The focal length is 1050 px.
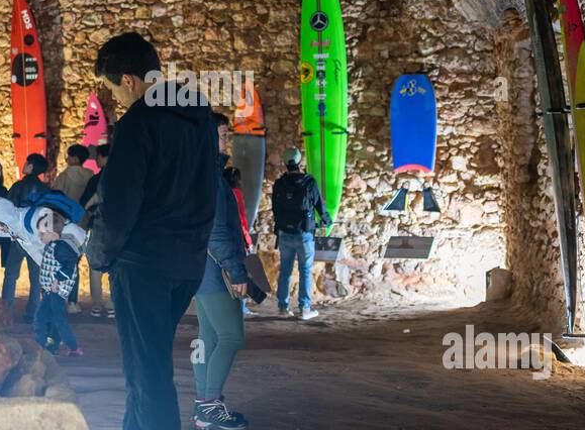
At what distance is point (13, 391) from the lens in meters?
2.97

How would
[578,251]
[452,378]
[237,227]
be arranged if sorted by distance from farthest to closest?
[578,251] → [452,378] → [237,227]

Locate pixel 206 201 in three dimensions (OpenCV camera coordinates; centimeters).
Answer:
(-25, -4, 302)

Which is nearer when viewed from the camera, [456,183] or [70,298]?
[70,298]

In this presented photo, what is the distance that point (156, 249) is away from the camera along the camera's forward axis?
292 cm

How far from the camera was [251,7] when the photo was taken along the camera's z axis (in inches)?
366

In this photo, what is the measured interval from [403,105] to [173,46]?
2104mm

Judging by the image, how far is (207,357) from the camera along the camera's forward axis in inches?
157

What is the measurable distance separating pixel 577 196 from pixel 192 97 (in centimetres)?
383

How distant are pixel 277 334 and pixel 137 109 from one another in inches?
175

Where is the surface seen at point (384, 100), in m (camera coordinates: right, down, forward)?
(0.80, -1.01, 9.26)

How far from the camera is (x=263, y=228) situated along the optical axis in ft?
30.5

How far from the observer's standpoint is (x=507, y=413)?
497 cm

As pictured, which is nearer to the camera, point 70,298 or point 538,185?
point 70,298

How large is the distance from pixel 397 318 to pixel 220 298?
15.2 feet

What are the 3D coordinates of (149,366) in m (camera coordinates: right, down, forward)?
(-0.40, 0.42, 2.92)

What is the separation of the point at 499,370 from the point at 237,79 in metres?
4.05

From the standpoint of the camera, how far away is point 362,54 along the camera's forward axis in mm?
9301

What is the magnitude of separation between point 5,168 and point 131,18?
175 centimetres

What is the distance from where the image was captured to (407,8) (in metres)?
9.20

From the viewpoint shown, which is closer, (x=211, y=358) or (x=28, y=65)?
(x=211, y=358)

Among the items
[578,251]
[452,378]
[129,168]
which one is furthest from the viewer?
[578,251]

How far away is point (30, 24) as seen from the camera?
9.04 metres
